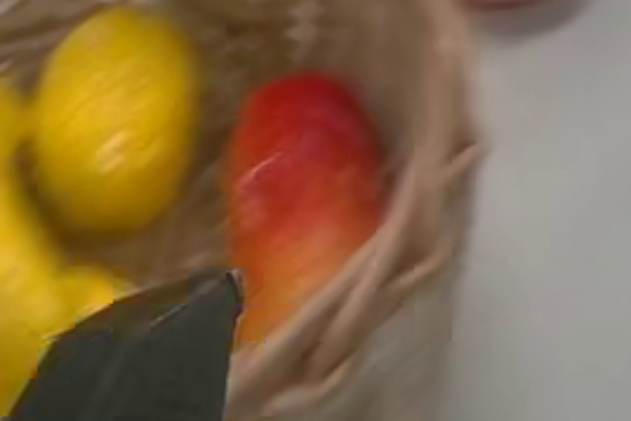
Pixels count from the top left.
After rotating the picture a whole turn, is the red-and-yellow fruit near <302, 156> on the left or right of the yellow lemon-like fruit near <118, 88>?
right
As the camera sees it, on which side, left or right, is the yellow lemon-like fruit near <118, 88> free to be touched without a sideways swipe also catching the red-and-yellow fruit near <302, 156>?
left
